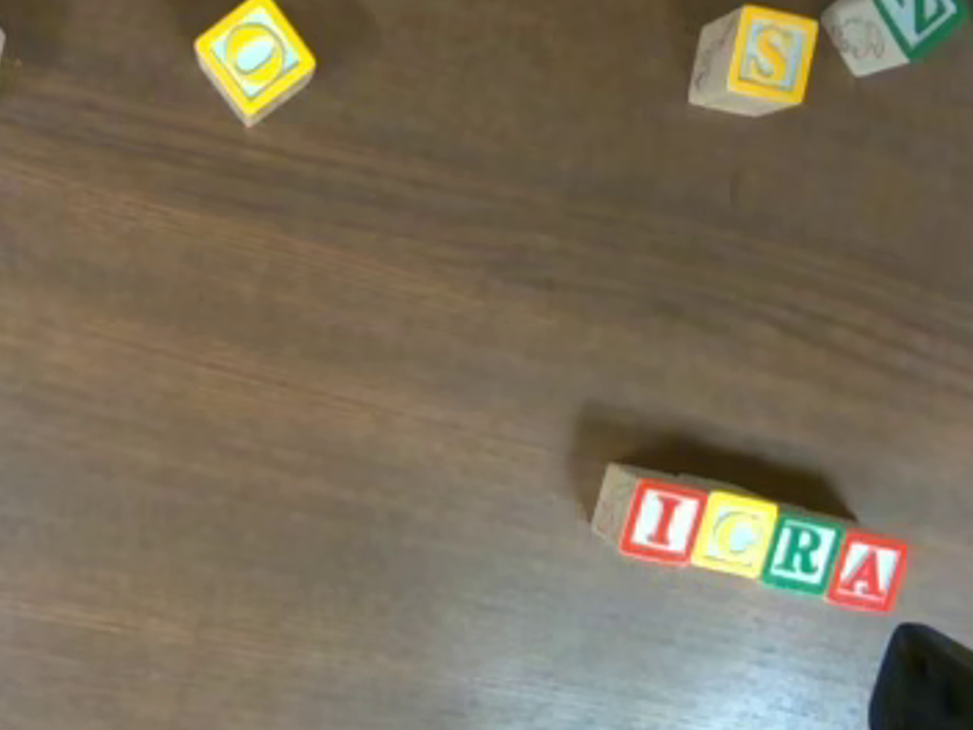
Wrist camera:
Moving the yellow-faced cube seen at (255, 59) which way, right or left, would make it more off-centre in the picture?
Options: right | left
left
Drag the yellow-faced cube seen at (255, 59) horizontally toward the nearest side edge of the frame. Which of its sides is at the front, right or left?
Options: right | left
left
